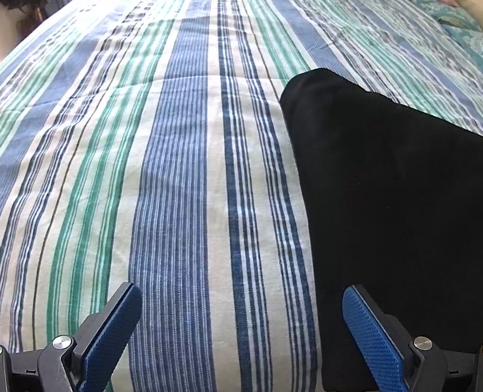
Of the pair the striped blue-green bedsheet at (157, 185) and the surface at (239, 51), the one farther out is the surface at (239, 51).
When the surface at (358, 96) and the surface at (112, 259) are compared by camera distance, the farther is the surface at (358, 96).
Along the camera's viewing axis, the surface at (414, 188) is 168 millimeters out.
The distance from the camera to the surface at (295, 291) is 161 millimeters.
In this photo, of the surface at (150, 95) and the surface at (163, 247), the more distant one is the surface at (150, 95).
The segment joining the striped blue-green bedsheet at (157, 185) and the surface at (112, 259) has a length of 67 millimeters.
